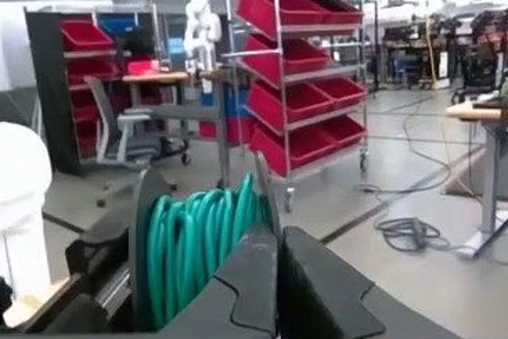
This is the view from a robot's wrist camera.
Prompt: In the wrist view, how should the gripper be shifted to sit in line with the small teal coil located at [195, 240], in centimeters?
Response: 2.1 cm to the left / 0.0 cm up

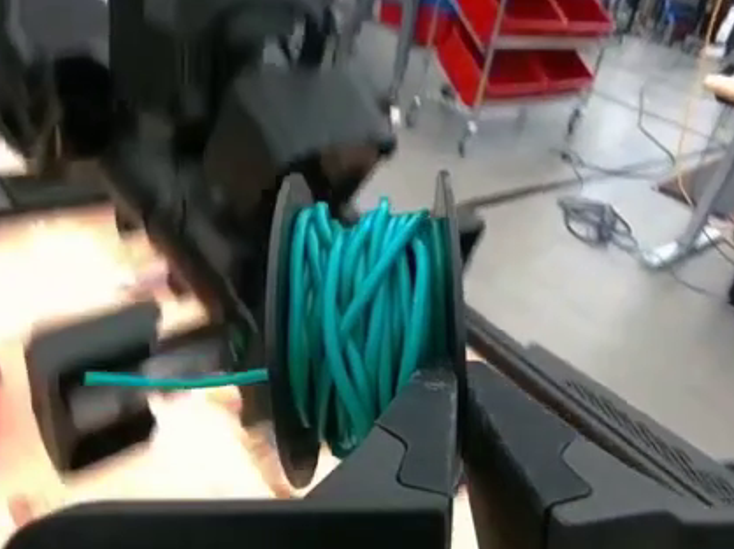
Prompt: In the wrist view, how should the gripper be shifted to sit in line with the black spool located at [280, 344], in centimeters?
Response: 3.5 cm to the left / 0.5 cm up

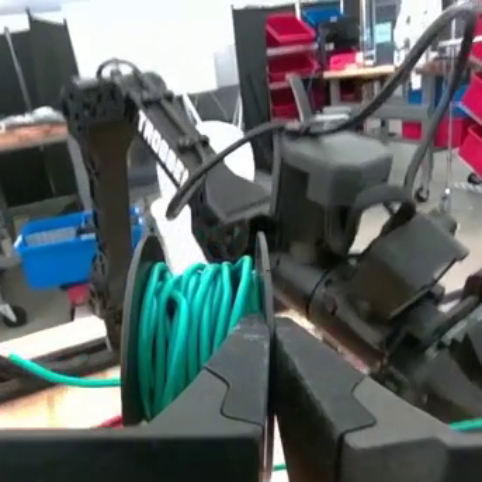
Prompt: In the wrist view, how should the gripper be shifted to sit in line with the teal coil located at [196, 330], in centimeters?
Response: 1.8 cm to the left / 0.2 cm up

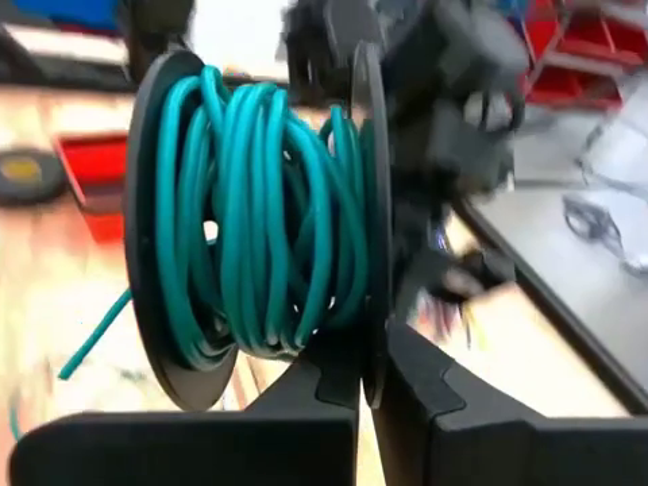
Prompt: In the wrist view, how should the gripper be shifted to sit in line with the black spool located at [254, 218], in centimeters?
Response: 2.4 cm to the left / 3.0 cm up

